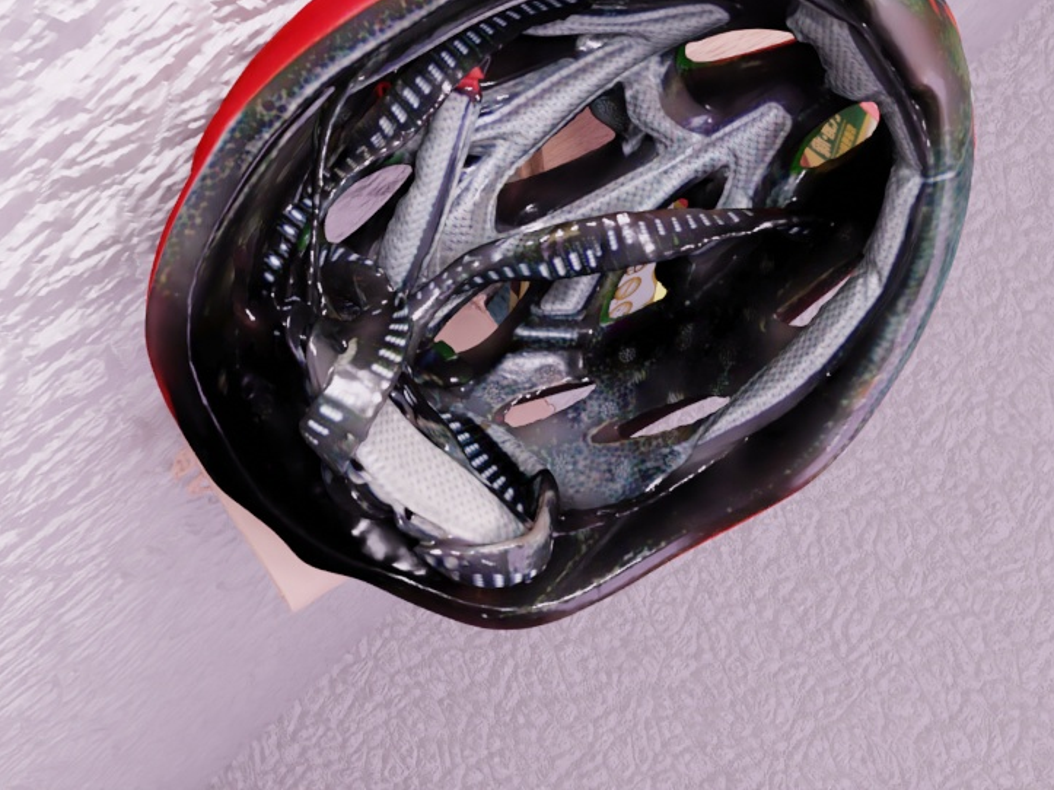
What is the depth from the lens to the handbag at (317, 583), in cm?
70.2
